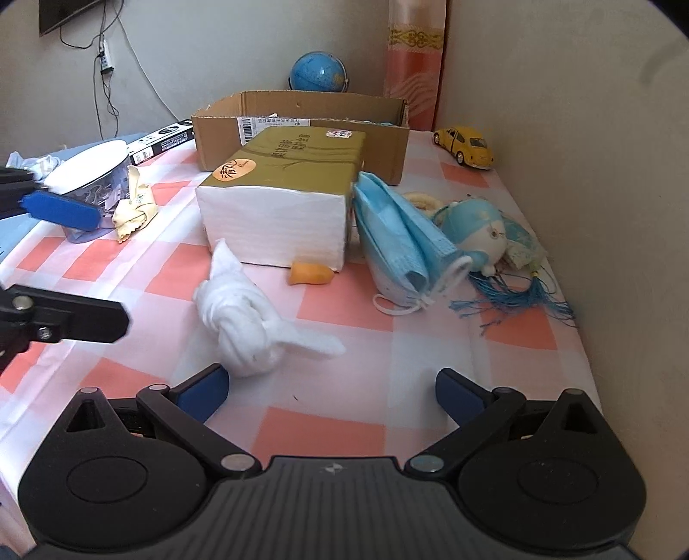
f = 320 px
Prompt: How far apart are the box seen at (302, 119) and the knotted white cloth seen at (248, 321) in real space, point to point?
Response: I get 224 millimetres.

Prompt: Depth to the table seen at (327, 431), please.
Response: It's roughly 136 millimetres from the lens.

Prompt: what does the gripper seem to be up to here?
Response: it looks like it's reaching, jaws open, to pick up the knotted white bundle.

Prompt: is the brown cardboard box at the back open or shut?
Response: open at the top

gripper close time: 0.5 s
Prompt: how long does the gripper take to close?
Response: 0.5 s

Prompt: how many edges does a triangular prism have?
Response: nine

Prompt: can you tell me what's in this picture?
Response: a black gripper is in front of a table with a checked cloth, holding boxes, a knotted white cloth, a blue face mask, a toy car and a globe among other things.

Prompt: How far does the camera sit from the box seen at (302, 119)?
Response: That's 271 millimetres.

